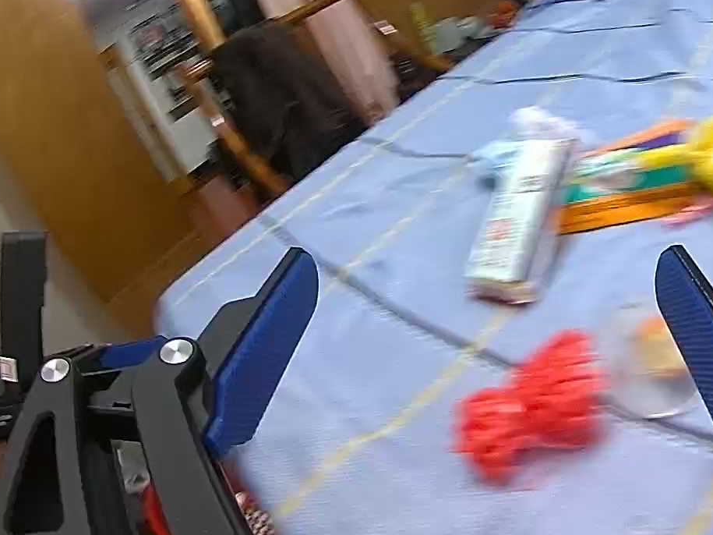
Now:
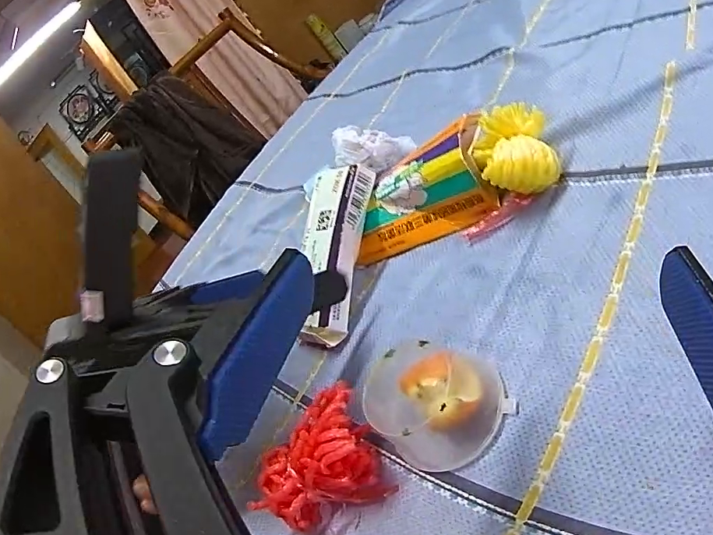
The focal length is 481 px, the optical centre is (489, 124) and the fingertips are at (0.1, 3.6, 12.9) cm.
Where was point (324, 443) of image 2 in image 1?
[564, 382]
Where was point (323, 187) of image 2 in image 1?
[527, 154]
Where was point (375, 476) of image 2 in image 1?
[587, 423]
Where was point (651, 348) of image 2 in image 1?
out of view
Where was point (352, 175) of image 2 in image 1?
[562, 149]
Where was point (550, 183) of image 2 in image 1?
out of view
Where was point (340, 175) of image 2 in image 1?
[547, 146]
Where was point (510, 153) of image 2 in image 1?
out of view
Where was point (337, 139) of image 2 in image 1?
[522, 117]
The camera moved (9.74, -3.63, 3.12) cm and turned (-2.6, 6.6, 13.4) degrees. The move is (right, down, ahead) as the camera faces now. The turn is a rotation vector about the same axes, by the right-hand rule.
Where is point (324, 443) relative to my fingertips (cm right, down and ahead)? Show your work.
Same point in image 1: (564, 382)
Lens distortion: too large to triangulate
Depth by eye ≈ 15.1 cm
Right of the camera ≈ -6.5 cm
Down from the camera ≈ 12.6 cm
From the fingertips = (right, down, depth) - fingertips = (-6.5, 12.6, 15.1) - (0.1, 3.6, 12.9) = (-6.6, 9.0, 2.2) cm
Would closing now pinch that exact spot? no
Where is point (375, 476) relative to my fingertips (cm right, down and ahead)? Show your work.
Same point in image 1: (587, 423)
Lens distortion: too large to triangulate
Depth by eye ≈ 15.4 cm
Right of the camera ≈ -4.7 cm
Down from the camera ≈ 14.4 cm
From the fingertips = (right, down, depth) - fingertips = (-4.7, 14.4, 15.4) - (0.1, 3.6, 12.9) = (-4.8, 10.8, 2.5) cm
Would closing now pinch that exact spot? no
